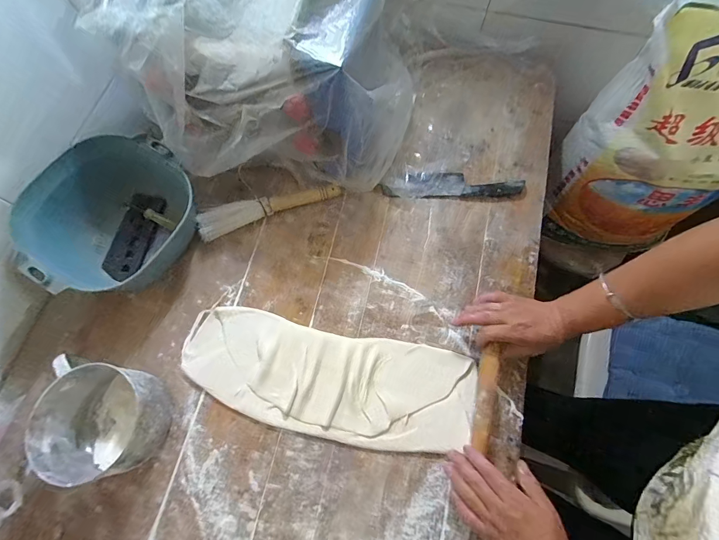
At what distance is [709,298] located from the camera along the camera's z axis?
0.375 m

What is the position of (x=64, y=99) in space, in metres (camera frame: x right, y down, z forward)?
(-0.500, -0.288, 0.603)

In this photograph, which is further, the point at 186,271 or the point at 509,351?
the point at 186,271

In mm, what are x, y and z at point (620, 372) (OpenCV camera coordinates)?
(559, 218, 762)

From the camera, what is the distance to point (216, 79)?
1.591ft

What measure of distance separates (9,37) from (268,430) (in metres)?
0.692

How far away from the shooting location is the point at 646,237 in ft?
2.824

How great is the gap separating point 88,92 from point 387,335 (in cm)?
67.1

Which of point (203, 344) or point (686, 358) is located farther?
point (686, 358)

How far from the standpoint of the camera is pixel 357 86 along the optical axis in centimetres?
46.0

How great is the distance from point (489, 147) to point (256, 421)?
0.628m

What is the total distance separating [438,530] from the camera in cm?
48.5

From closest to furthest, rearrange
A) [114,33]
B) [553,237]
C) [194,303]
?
[114,33] → [194,303] → [553,237]

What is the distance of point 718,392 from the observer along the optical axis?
2.296 ft

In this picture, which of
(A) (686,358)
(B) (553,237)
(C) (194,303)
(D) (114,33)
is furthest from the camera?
(B) (553,237)

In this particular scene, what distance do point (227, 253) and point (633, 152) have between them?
77.8 centimetres

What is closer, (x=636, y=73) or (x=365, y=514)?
(x=365, y=514)

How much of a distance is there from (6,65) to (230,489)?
70.4 cm

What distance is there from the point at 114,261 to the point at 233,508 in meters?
0.442

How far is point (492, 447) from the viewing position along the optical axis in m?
0.518

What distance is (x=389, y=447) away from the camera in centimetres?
51.5

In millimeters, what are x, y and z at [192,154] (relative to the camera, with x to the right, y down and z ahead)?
(-256, -177, 547)

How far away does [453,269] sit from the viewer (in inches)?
24.00
